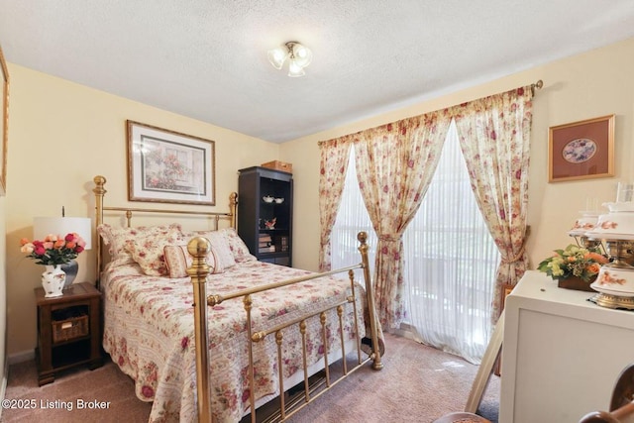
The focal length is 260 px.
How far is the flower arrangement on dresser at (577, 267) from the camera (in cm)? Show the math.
Edges: (541, 261), (591, 290)
Real span ≈ 27.9 cm
Span in the image = √((591 − 541)² + (290 − 261)²) = 58 px
Depth = focal length × real span ÷ span in the image = 260 × 27.9 ÷ 58 = 125.1 cm
